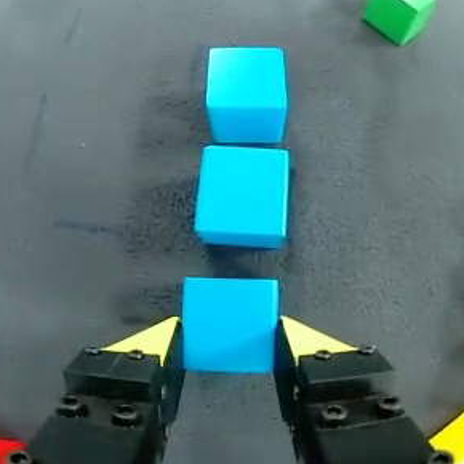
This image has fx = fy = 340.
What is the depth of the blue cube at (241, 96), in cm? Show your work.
True size ≈ 3.0 cm
Edges: (207, 96), (287, 96)
Size in the image = 287 - 207 = 80 px
Depth = focal length × true size / size in the image = 340 × 3.0 / 80 = 12.8 cm
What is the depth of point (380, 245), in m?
0.131
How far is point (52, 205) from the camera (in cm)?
14.5
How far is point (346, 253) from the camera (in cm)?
13.1
